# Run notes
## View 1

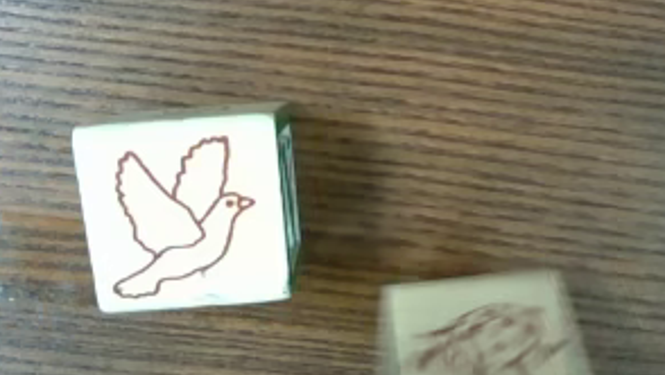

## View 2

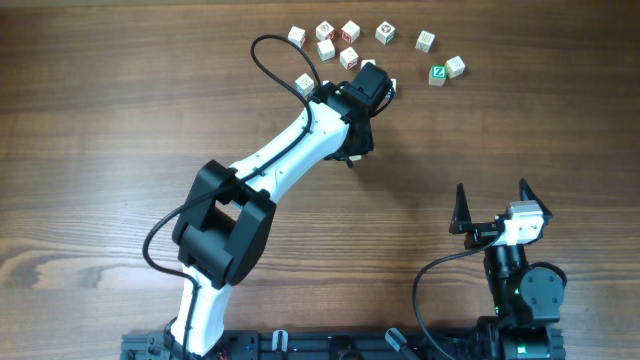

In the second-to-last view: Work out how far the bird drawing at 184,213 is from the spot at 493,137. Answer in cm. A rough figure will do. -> 6 cm
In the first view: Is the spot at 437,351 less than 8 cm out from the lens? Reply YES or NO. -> NO
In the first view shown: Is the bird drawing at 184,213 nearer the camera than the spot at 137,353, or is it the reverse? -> The bird drawing at 184,213
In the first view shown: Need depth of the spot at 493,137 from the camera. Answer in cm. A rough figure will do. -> 14 cm
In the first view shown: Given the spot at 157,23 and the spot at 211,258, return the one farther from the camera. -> The spot at 157,23
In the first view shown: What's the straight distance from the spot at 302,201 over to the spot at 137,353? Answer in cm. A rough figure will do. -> 5 cm
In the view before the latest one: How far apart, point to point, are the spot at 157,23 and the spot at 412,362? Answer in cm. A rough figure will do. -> 8 cm
